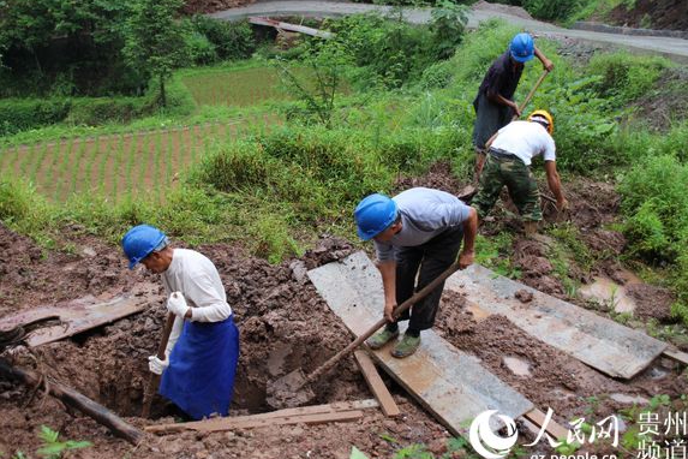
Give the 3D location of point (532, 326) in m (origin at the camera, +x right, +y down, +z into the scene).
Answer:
(1.52, 0.78, 4.58)

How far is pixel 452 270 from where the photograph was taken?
12.5 ft

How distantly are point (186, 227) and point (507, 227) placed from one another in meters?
3.42

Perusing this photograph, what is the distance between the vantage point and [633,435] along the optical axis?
10.9 feet

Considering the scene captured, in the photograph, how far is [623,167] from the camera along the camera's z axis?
704 cm

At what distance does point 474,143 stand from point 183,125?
9202mm

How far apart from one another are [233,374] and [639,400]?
2755 mm

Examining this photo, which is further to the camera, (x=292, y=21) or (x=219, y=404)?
(x=292, y=21)

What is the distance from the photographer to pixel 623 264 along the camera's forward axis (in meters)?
5.64

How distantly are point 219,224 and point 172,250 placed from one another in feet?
9.31

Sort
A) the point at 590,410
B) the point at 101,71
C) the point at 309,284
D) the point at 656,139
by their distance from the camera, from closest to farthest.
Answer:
the point at 590,410
the point at 309,284
the point at 656,139
the point at 101,71

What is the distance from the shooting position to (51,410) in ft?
11.4

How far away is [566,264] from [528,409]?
7.12 ft

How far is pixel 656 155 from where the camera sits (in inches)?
274

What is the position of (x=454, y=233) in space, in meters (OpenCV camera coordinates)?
(0.75, 0.03, 3.86)

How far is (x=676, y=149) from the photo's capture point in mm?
6943

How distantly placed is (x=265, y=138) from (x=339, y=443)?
15.6ft

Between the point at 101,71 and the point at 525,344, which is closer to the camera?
the point at 525,344

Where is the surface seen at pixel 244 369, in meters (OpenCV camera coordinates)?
(-0.78, 1.10, 4.45)

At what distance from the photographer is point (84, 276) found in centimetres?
523

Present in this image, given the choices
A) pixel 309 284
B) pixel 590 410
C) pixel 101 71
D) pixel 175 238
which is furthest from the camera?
pixel 101 71

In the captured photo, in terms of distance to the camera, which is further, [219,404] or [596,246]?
[596,246]

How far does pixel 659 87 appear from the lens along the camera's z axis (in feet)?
28.4
